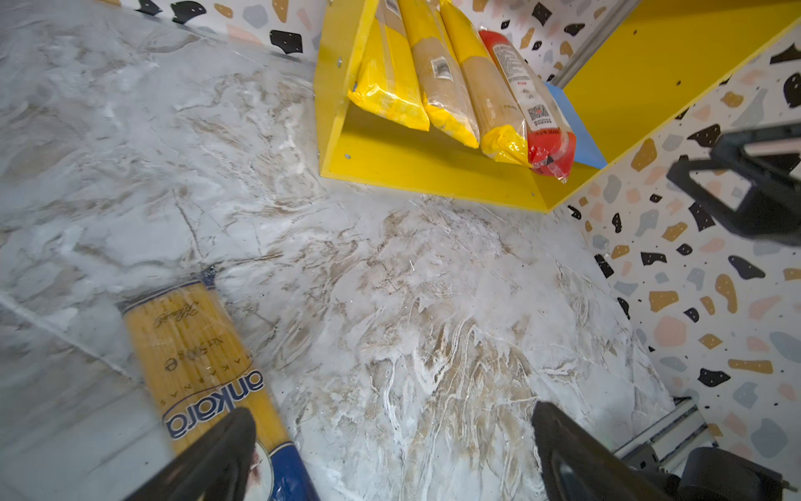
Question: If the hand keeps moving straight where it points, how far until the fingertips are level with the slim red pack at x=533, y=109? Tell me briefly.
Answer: 36.8 cm from the fingertips.

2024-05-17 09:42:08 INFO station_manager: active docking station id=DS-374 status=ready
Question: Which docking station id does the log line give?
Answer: DS-374

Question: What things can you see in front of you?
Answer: Pasta pack, yellow shelf, several plastic-wrapped packs, marbled surface, terrazzo-patterned wall

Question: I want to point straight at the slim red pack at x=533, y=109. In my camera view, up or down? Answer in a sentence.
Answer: Nudge it up.

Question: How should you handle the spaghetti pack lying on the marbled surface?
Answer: Grip it gently across its width and keep it level so the brittle strands don't snap.

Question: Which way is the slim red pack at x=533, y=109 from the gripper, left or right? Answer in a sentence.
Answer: Pretty sure it's right.

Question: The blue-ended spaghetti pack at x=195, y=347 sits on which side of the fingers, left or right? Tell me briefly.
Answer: Looks like left.

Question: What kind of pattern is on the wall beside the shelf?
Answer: It has a terrazzo-like pattern of scattered black, grey, pink and mustard chips on a pale background.

